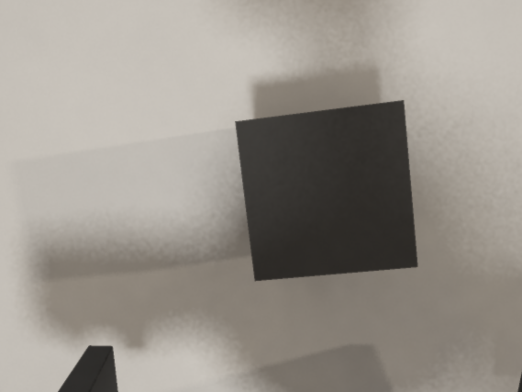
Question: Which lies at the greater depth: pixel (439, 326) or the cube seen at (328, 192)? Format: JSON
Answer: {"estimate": "pixel (439, 326)"}

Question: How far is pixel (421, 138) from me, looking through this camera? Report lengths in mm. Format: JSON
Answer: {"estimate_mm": 123}

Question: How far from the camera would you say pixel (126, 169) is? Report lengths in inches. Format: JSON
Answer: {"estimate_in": 5.2}

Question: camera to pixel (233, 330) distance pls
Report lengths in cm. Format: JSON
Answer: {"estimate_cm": 13.4}

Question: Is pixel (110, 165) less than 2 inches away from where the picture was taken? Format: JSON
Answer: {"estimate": false}

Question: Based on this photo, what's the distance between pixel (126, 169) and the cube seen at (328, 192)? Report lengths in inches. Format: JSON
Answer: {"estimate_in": 2.3}

